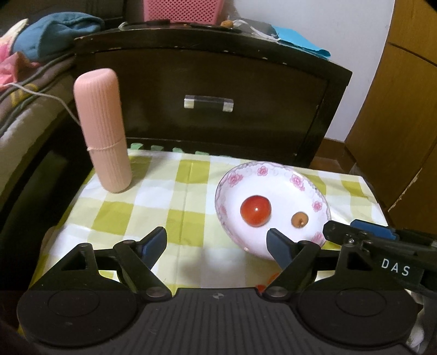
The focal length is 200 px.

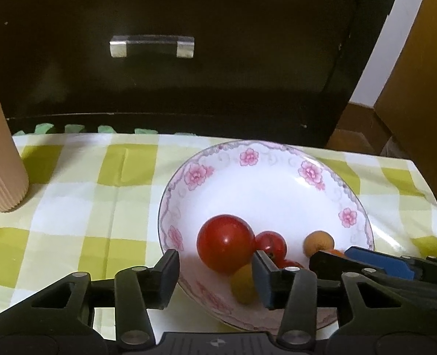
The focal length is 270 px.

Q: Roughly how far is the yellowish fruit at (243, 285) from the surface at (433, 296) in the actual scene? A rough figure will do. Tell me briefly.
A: Around 12 cm.
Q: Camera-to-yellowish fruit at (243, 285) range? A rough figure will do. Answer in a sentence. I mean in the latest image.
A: I'd estimate 18 cm.
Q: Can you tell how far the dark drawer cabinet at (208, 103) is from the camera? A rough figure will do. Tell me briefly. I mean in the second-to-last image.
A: 36 cm.
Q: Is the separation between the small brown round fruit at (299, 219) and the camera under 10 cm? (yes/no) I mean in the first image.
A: no
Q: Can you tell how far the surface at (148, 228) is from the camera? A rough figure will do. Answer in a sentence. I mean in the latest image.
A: It's roughly 23 cm from the lens.
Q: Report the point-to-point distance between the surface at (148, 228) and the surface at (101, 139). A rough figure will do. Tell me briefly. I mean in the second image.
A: Estimated: 13 cm.
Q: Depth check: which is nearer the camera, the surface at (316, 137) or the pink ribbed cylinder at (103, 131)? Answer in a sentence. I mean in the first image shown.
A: That would be the pink ribbed cylinder at (103, 131).
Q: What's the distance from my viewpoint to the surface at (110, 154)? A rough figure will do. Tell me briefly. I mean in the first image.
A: 25 cm from the camera.
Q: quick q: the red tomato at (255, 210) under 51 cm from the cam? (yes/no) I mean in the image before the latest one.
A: yes
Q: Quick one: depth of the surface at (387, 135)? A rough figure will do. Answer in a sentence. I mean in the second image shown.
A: It's 79 cm away.
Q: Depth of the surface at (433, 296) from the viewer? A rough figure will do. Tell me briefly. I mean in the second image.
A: Roughly 9 cm.
